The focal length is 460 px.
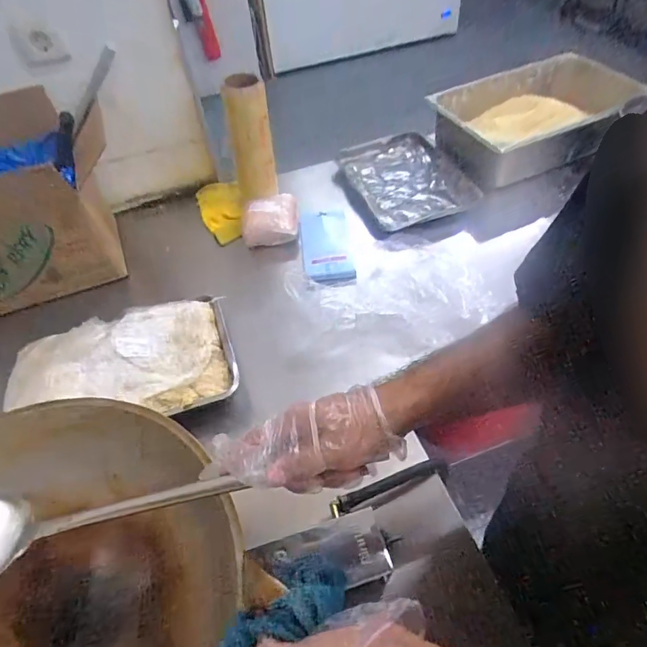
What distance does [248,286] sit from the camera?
3.468 ft

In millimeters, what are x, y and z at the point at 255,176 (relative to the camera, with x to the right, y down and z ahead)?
(-168, -364, 1132)

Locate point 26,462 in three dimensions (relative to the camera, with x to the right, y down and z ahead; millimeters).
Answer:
(-343, 160, 528)

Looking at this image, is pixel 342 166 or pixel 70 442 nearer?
pixel 70 442

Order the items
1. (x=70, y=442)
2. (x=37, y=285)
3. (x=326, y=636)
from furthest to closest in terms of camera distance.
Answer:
(x=37, y=285) > (x=70, y=442) > (x=326, y=636)

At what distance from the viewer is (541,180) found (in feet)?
3.487

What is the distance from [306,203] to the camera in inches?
50.92

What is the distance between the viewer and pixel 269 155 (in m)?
1.079

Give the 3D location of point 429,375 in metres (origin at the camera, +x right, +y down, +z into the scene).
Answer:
(0.100, 0.049, 0.431)

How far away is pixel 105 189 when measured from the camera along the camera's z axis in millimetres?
1118

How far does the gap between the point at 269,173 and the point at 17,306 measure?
0.638 meters

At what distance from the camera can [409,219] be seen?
1.086 metres

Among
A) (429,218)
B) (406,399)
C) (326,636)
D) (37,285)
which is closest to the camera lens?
(326,636)

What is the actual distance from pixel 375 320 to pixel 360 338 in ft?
0.175

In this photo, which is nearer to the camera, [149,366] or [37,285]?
[149,366]

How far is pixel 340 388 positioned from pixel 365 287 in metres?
0.209

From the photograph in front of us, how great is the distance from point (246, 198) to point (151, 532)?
851mm

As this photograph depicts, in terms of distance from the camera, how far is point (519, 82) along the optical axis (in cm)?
126.3

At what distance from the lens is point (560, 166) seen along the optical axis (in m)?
1.083

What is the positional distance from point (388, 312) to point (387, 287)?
61 mm

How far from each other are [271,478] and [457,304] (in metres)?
0.594

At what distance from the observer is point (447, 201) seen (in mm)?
1112

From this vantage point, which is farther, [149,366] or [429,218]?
[429,218]
